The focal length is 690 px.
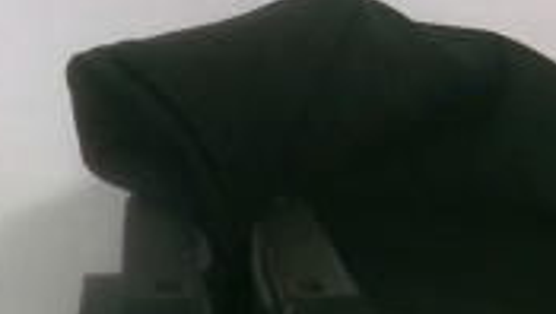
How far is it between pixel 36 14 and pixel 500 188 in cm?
14.5

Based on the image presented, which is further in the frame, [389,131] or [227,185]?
[389,131]

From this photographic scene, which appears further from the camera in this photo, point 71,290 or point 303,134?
point 71,290

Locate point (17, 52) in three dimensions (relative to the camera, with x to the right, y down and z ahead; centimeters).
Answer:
(-8.4, -3.4, 21.2)

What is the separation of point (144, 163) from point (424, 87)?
0.251 ft

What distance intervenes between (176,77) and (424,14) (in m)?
0.16

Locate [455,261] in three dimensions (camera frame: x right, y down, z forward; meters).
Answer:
(0.042, 0.026, 0.176)

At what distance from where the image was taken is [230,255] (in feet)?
0.34

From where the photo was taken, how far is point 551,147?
18.6cm

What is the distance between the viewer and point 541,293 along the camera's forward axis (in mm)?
185

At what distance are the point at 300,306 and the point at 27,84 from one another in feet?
0.53

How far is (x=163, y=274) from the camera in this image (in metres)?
0.08

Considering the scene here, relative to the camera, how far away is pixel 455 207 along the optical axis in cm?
17.7

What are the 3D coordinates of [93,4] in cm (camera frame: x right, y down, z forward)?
(-6.0, -5.0, 22.0)

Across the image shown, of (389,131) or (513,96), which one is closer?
(389,131)

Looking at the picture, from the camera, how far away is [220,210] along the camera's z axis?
10.5 cm

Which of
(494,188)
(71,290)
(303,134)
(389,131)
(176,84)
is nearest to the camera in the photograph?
(176,84)

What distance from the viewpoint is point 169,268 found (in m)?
0.09

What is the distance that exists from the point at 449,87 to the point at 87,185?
115 millimetres

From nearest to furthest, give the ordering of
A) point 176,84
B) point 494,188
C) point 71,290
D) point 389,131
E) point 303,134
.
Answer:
point 176,84, point 303,134, point 389,131, point 494,188, point 71,290

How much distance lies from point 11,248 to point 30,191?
2.0 cm

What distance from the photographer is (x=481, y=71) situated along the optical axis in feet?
0.58

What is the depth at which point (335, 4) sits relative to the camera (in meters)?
0.15
